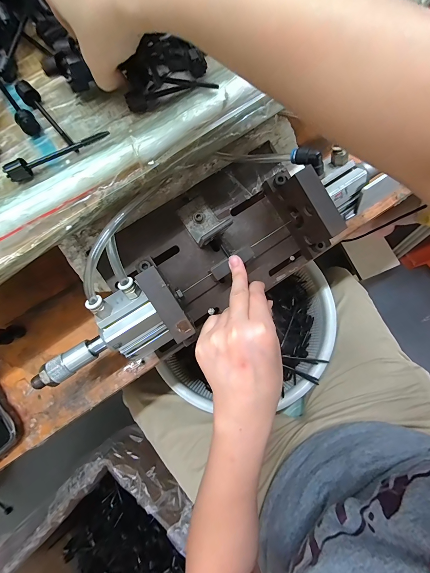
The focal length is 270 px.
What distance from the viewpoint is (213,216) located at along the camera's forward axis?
0.302 metres

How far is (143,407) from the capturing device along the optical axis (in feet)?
1.585

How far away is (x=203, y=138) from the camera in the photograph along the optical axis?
228 millimetres

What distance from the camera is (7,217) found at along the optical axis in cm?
19.8

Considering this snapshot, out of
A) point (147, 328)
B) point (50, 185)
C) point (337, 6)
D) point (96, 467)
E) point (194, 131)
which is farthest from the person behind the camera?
point (96, 467)

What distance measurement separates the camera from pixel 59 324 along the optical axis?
335 mm

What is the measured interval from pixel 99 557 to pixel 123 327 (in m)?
0.709

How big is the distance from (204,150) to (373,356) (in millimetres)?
426

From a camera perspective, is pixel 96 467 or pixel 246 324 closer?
pixel 246 324

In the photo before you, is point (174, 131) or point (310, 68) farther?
point (174, 131)

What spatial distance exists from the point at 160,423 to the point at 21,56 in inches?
20.00

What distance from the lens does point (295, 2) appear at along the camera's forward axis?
119mm

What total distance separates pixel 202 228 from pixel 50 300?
217mm

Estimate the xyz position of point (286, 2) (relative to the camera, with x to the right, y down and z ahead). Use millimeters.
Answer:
(32, -128, 120)

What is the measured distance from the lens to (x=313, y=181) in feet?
0.813

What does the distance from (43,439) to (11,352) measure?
0.108 metres

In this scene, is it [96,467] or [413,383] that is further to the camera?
[96,467]

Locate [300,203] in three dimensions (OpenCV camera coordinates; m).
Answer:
(0.086, -0.084, 0.268)

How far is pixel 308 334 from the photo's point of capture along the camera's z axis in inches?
21.62

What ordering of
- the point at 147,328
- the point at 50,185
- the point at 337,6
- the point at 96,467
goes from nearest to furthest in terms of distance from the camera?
the point at 337,6 < the point at 50,185 < the point at 147,328 < the point at 96,467

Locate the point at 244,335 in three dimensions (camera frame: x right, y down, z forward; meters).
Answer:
(0.023, 0.038, 0.204)

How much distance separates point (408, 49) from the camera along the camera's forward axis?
0.113m

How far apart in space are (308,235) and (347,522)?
0.271m
